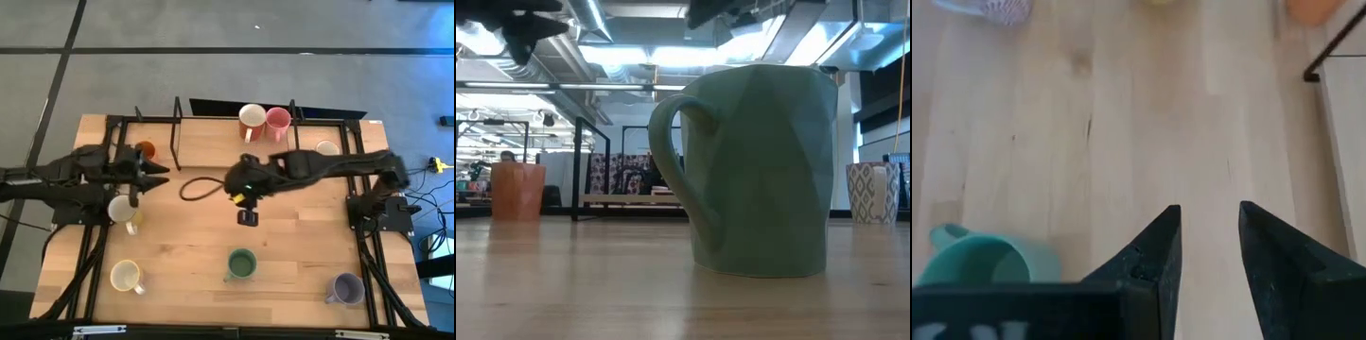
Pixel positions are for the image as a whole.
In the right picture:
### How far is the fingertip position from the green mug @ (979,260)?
~27.1 centimetres

